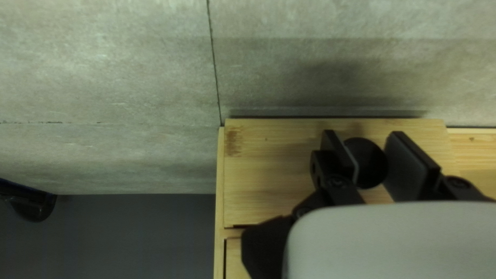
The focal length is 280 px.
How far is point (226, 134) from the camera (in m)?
0.186
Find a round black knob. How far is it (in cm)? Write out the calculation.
Position in the image: (366, 163)
Edges: (361, 137), (375, 186)
Size in the image = √((375 − 361)² + (186 − 137)²) = 51 px
Actual size ≈ 2.9 cm
Depth = focal length × actual size / size in the image = 280 × 2.9 / 51 = 15.9 cm
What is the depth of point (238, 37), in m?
0.130
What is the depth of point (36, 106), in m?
0.189
